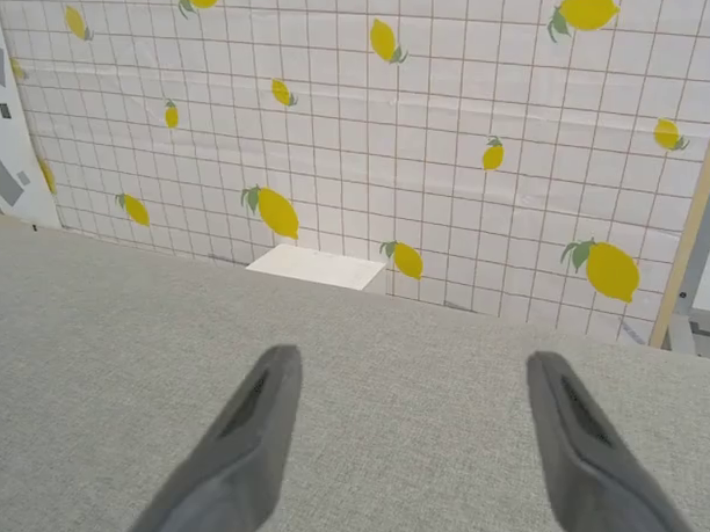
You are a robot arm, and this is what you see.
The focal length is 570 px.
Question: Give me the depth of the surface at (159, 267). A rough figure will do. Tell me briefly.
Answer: 19 inches from the camera.

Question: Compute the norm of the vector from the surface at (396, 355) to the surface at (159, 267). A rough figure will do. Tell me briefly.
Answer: roughly 9 inches

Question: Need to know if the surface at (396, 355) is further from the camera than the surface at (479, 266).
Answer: no

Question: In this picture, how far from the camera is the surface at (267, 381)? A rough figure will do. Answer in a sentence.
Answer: The camera is 4 inches from the surface at (267, 381).

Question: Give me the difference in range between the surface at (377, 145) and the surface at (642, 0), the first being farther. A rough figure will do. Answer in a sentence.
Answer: The surface at (377, 145) is 9 inches farther back.

